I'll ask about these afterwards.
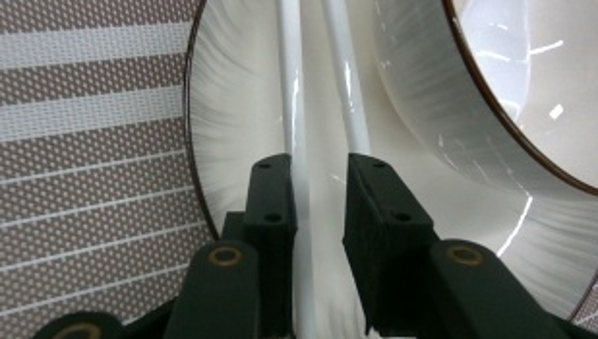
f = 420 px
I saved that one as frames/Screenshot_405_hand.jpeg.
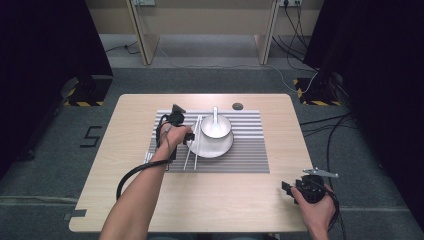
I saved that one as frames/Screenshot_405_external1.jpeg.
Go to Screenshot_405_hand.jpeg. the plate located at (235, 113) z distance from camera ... 141mm
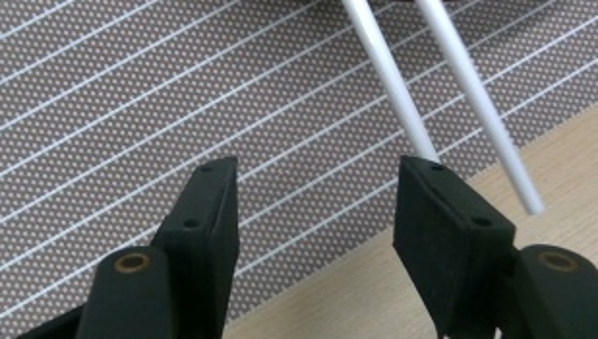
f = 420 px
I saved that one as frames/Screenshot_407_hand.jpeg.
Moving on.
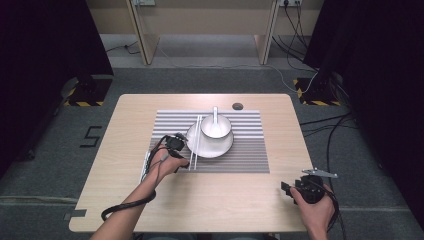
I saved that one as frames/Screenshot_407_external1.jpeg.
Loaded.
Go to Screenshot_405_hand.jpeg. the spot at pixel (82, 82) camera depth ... 135mm
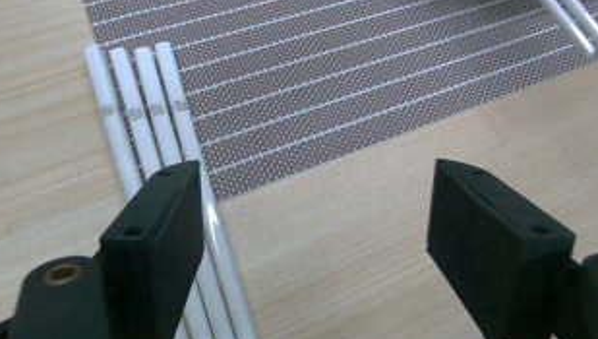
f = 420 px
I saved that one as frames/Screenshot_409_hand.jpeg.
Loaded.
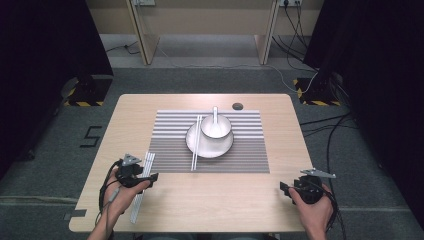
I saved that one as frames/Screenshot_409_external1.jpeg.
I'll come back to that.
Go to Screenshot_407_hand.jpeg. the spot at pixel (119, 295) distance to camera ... 60mm
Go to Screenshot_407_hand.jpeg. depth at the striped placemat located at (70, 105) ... 130mm
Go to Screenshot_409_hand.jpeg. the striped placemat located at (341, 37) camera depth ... 201mm
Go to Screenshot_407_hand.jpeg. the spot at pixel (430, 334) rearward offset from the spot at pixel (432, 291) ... 55mm
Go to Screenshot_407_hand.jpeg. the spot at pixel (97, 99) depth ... 131mm
